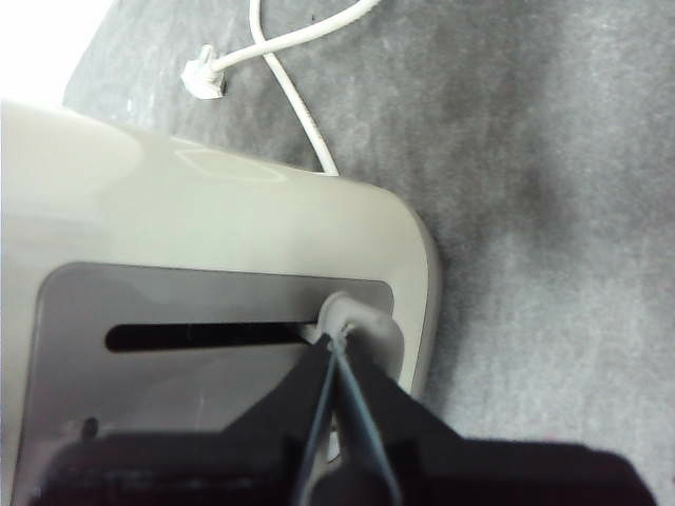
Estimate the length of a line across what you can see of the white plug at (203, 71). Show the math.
True size ≈ 4.5 cm
Opposite edges: (203, 46), (203, 98)
Size in pixels = 98 - 46 = 52 px
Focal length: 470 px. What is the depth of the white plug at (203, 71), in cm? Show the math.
Distance from the camera = focal length * true size / size in pixels = 470 * 4.5 / 52 = 40.7 cm
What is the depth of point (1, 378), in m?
0.098
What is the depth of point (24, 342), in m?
0.099
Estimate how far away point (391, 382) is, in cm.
10.1
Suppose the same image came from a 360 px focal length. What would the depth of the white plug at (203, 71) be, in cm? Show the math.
Distance from the camera = focal length * true size / size in pixels = 360 * 4.5 / 52 = 31.2 cm
